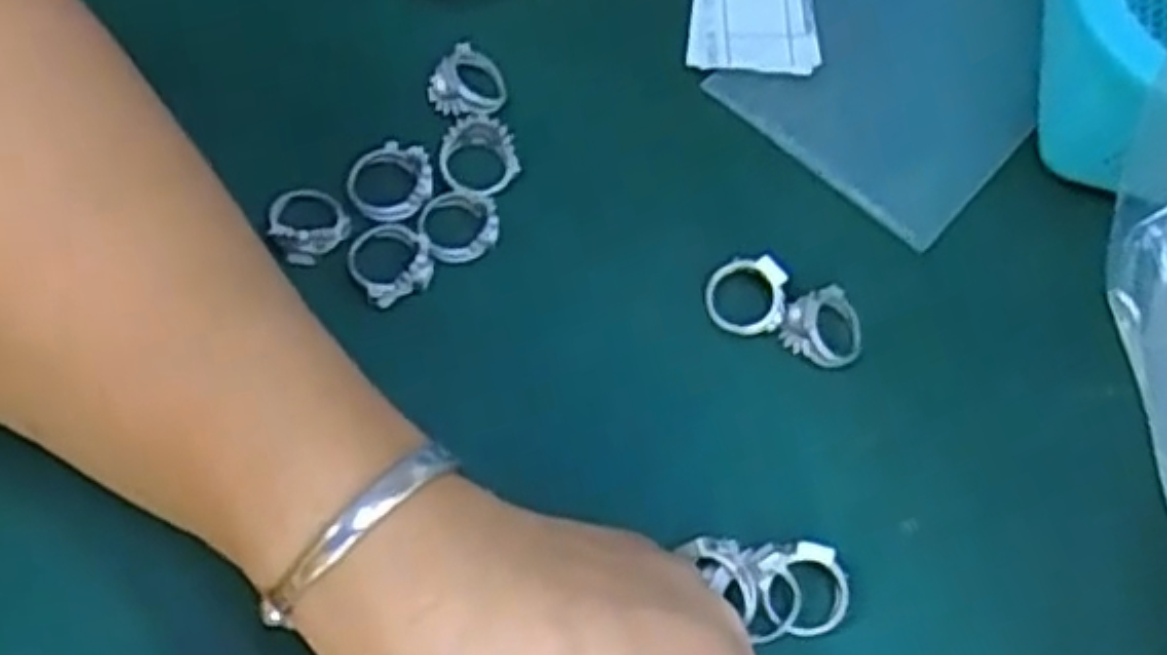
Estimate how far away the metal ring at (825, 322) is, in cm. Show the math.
Edge pixels: (827, 285), (827, 371)
Actual span ≈ 2.3 cm
Span in the image = 371 − 285 = 86 px
Focal length ≈ 1180 px
Distance = focal length × actual span ÷ span in the image = 1180 × 2.3 ÷ 86 = 31.6 cm
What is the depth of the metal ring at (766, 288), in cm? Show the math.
Edge pixels: (703, 296), (788, 296)
Actual span ≈ 2.3 cm
Span in the image = 788 − 703 = 85 px
Distance = focal length × actual span ÷ span in the image = 1180 × 2.3 ÷ 85 = 31.9 cm
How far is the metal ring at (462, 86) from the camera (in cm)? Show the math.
Edge pixels: (426, 87), (506, 87)
Actual span ≈ 2.3 cm
Span in the image = 506 − 426 = 80 px
Distance = focal length × actual span ÷ span in the image = 1180 × 2.3 ÷ 80 = 33.9 cm
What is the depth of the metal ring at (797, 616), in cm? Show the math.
Edge pixels: (808, 540), (808, 639)
Actual span ≈ 2.4 cm
Span in the image = 639 − 540 = 99 px
Distance = focal length × actual span ÷ span in the image = 1180 × 2.4 ÷ 99 = 28.6 cm
